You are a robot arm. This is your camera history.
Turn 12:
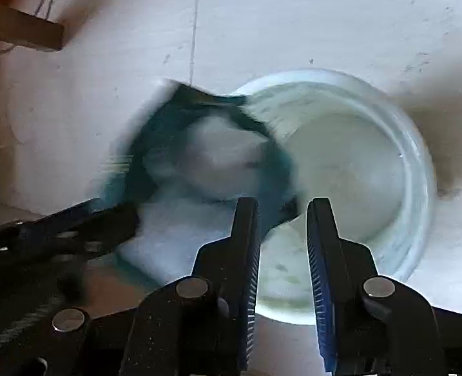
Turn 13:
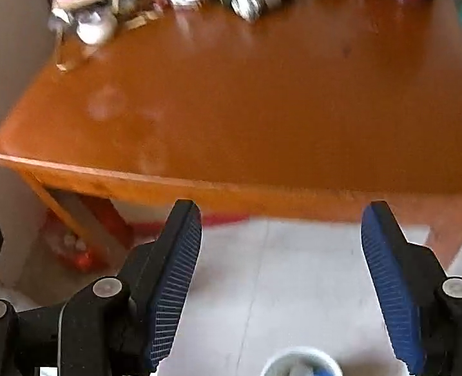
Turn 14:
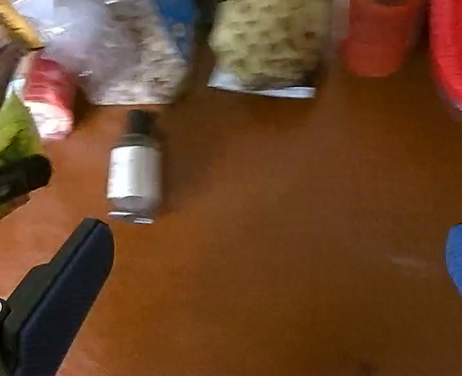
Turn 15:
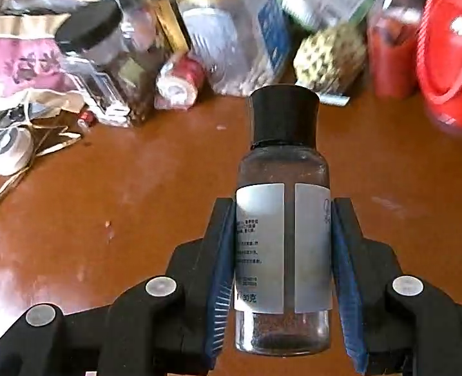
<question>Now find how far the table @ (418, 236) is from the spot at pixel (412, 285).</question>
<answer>roughly 10.3 inches</answer>
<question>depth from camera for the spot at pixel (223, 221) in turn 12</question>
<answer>roughly 6.3 inches</answer>
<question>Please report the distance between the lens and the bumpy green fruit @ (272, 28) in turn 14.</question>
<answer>roughly 9.1 inches</answer>
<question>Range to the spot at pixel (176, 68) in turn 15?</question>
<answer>roughly 18.3 inches</answer>
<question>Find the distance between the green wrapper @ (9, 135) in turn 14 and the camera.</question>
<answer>roughly 7.2 inches</answer>
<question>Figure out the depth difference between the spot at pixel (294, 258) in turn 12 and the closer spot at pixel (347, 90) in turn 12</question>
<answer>roughly 2.8 inches</answer>
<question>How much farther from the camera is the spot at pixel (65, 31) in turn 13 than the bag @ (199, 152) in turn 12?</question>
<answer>22.3 inches</answer>
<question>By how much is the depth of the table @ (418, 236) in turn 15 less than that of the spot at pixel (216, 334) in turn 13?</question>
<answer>28.9 inches</answer>
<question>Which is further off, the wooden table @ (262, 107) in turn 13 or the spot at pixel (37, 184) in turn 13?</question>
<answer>the spot at pixel (37, 184) in turn 13</answer>
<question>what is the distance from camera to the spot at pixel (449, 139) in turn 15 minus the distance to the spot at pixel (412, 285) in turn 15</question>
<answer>roughly 10.7 inches</answer>
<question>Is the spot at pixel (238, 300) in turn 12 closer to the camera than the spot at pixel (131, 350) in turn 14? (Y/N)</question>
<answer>Y</answer>
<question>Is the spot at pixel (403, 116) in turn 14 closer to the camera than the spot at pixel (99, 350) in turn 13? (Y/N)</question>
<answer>N</answer>
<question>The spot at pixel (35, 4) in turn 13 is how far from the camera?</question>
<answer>roughly 41.5 inches</answer>
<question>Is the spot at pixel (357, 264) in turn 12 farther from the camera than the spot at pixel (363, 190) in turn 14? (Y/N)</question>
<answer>N</answer>
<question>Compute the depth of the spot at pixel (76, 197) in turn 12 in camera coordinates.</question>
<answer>roughly 23.0 inches</answer>
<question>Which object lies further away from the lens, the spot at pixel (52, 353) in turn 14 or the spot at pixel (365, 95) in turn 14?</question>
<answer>the spot at pixel (365, 95) in turn 14</answer>
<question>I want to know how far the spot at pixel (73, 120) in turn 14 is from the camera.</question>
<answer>roughly 11.5 inches</answer>
